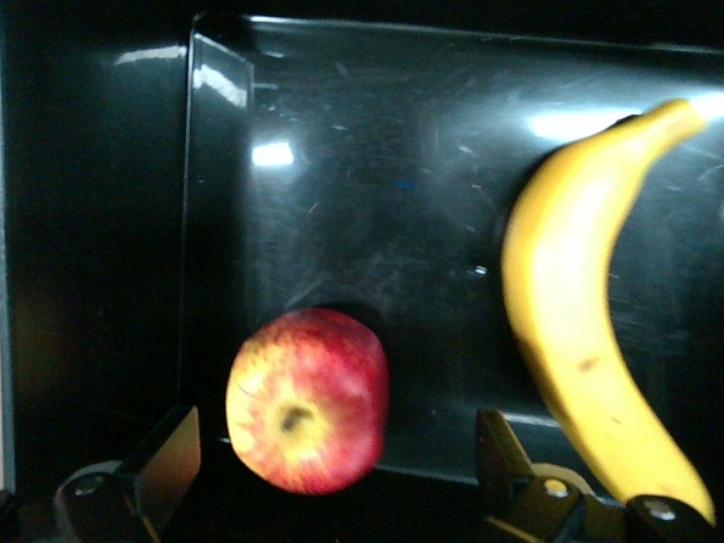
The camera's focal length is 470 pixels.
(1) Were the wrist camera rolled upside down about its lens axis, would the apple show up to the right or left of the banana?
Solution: right
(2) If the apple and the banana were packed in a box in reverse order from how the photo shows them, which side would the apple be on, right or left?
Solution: right
